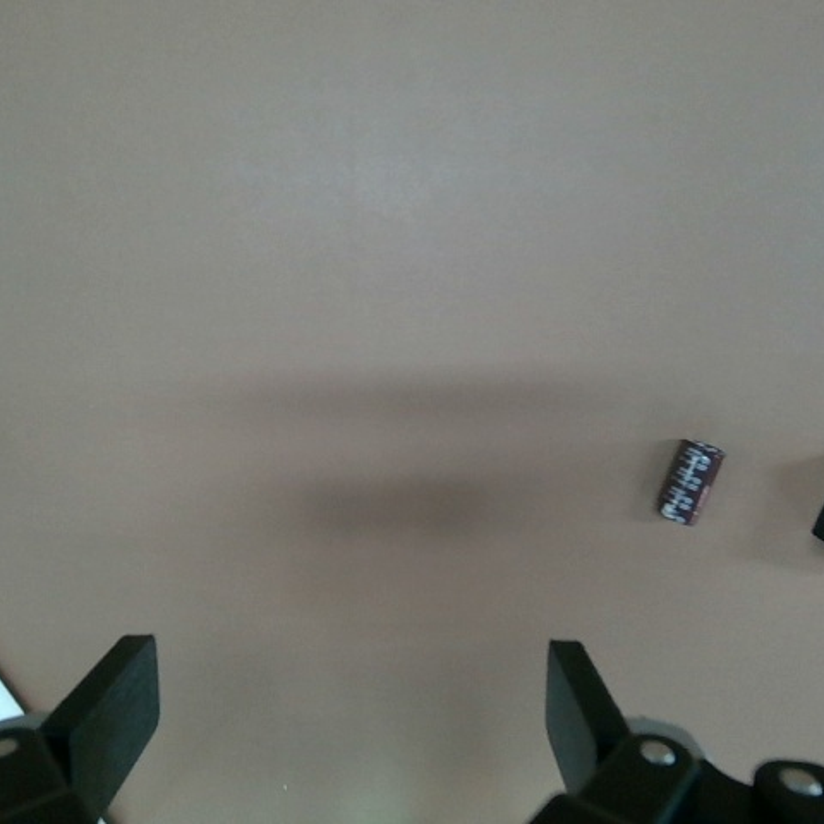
The TCP must translate sideways to align with the dark component at pixel (697, 462), by 23.3 cm to the right.
Looking down the gripper's axis, the fingertips are behind the dark component at pixel (697, 462) by 32.7 cm.
